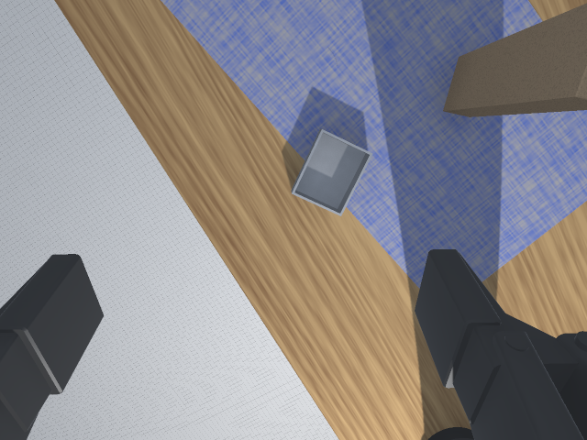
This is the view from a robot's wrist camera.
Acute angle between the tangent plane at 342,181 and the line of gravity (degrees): 90
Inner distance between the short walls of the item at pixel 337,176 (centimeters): 6.8
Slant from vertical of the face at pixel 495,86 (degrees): 0
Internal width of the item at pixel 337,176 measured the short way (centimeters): 5.3
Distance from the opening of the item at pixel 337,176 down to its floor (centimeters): 2.2
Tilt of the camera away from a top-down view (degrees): 14
